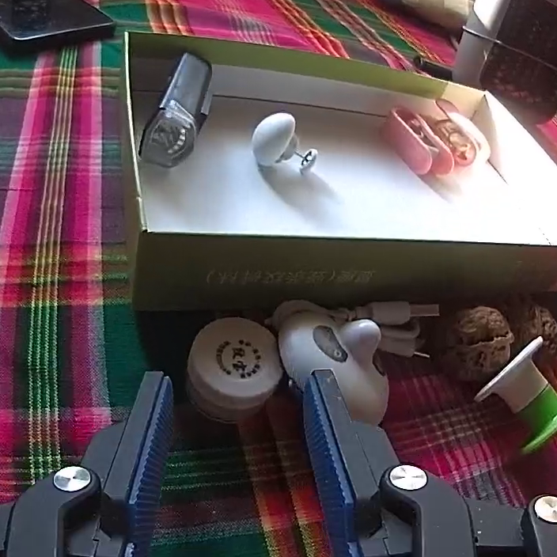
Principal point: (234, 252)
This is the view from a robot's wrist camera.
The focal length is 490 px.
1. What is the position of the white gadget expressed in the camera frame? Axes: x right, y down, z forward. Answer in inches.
1.1, 1.0, 5.3
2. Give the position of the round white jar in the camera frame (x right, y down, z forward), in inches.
0.0, 1.2, 5.1
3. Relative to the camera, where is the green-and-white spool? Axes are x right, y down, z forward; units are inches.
4.0, 1.8, 5.6
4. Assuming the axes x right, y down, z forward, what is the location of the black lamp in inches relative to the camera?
-1.0, -2.4, 7.5
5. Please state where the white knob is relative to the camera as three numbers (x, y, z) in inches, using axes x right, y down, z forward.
0.7, -2.1, 8.3
